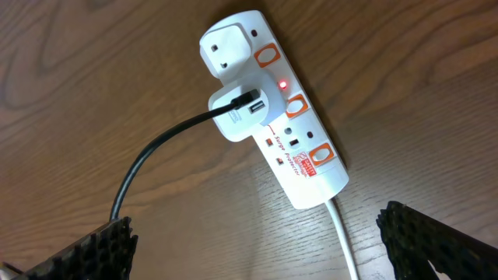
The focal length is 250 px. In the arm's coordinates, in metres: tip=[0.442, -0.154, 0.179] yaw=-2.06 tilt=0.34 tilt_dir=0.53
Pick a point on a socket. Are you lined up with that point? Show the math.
Socket: pixel (298, 137)
Spot straight below the gripper: (295, 135)
Gap right in the picture ≈ 0.003 m
Gap up in the picture ≈ -0.002 m
Picture right, in the arm's axes = (cos(yaw), sin(yaw)) = (cos(-2.06), sin(-2.06)) = (-0.470, -0.883)
Picture up, in the arm's axes = (-sin(yaw), cos(yaw)) = (0.883, -0.470)
Move = gap right · picture right + gap up · picture up = 0.003 · (-0.470, -0.883) + (-0.002) · (0.883, -0.470) = (-0.003, -0.002) m
Target = tip + move = (0.442, -0.154) + (-0.003, -0.002) = (0.439, -0.156) m
Distance to move = √((-0.003)² + (-0.002)²) = 0.004 m
Lined up (within 0.02 m)? 0.004 < 0.02, so yes
